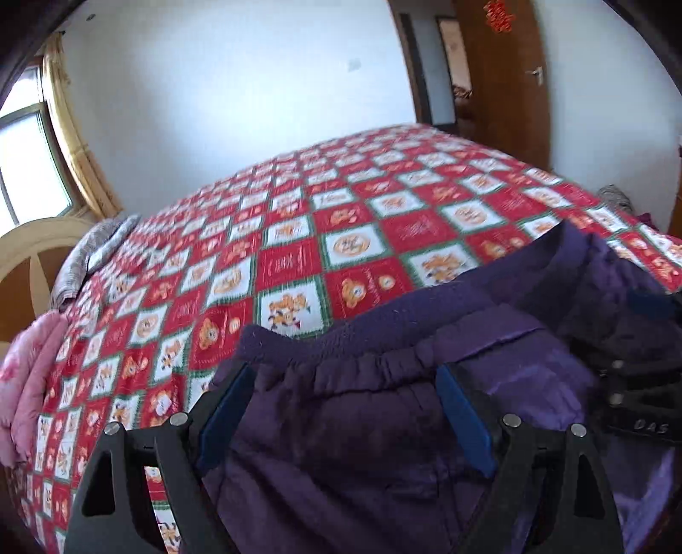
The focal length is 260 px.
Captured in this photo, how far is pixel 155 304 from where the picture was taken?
0.41 meters

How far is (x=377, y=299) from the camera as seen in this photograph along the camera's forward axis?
28.8 cm

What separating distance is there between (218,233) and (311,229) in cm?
26.5

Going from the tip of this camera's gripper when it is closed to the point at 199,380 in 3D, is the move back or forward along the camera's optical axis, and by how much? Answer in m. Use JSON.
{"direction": "forward", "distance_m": 0.127}

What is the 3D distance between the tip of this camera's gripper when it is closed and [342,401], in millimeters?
28

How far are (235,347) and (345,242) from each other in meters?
0.21

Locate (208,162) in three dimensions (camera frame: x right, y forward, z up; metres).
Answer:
(-1.055, 1.659, 1.023)

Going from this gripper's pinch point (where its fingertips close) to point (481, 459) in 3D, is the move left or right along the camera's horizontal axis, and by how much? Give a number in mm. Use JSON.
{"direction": "right", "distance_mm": 41}

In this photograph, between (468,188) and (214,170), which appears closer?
(468,188)

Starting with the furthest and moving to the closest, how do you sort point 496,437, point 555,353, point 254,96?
point 254,96, point 555,353, point 496,437

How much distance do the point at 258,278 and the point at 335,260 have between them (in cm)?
11.2

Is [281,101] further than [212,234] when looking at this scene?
Yes

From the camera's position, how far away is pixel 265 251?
0.40 metres

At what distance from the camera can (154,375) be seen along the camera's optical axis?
0.29m

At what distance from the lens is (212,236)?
1.785ft

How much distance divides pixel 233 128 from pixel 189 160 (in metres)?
0.42

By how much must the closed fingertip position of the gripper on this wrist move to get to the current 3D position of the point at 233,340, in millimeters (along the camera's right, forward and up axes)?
(-131, 160, -21)

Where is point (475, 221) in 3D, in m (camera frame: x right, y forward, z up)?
(0.200, 0.349, 0.109)

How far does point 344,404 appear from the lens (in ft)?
0.46

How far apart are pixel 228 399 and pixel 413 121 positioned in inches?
94.15

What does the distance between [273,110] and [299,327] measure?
195.6cm

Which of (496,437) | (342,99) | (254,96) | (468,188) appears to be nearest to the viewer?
(496,437)

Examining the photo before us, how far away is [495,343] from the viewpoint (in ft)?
0.39

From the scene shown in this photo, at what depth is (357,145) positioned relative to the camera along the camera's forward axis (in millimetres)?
861

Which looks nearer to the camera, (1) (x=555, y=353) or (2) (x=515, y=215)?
(1) (x=555, y=353)

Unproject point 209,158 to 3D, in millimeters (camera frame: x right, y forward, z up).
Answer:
(-1037, 1645, 1048)

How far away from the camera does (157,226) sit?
33.31 inches
